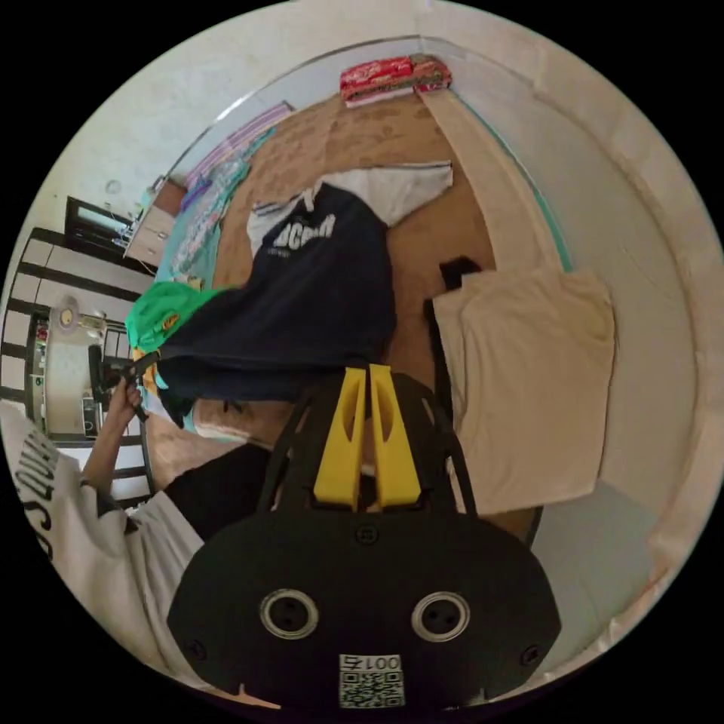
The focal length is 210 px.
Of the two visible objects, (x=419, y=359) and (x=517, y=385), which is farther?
(x=419, y=359)

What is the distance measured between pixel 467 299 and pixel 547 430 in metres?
0.27

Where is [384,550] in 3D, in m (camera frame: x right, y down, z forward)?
(0.005, 0.044, 0.041)

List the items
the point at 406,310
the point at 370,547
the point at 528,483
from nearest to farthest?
1. the point at 370,547
2. the point at 528,483
3. the point at 406,310

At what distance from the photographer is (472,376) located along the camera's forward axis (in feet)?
1.08

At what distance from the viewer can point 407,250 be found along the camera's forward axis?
0.44 meters

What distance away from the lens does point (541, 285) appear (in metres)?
0.27

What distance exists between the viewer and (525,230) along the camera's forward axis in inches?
13.40

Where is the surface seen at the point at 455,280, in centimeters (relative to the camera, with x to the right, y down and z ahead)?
(16.9, -16.7, 35.9)

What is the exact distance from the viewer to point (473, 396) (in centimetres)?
32.2

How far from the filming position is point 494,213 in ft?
1.21

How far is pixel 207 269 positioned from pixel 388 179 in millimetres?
876

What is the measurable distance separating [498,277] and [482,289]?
0.129ft

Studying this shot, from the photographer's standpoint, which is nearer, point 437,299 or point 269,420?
point 437,299

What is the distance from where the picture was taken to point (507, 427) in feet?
0.97

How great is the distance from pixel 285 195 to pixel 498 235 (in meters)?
0.77

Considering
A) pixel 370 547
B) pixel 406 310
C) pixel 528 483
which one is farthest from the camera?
pixel 406 310

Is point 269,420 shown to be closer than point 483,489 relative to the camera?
No

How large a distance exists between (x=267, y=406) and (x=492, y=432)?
0.53 metres

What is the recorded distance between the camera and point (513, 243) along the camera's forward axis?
353 mm

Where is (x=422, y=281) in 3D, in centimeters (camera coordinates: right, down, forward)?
(12.4, -19.0, 42.6)

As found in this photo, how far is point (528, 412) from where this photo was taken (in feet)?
0.94

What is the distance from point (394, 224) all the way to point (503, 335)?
0.37 m
